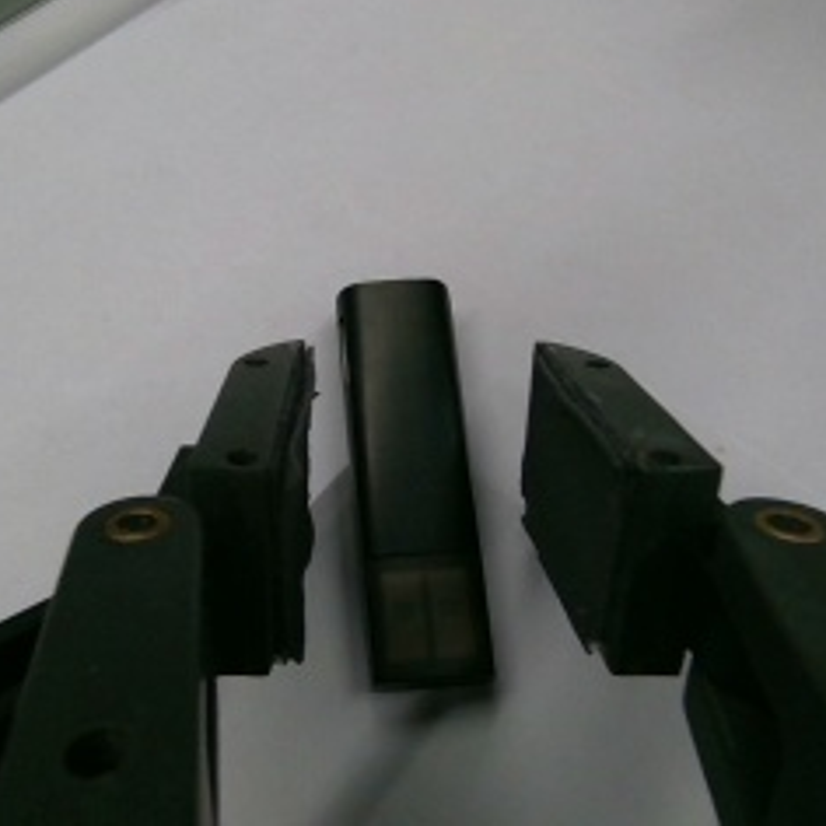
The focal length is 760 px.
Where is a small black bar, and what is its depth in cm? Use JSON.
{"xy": [414, 474], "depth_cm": 10.8}
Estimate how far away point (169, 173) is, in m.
0.149
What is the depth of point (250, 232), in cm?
14.1
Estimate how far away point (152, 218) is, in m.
0.143
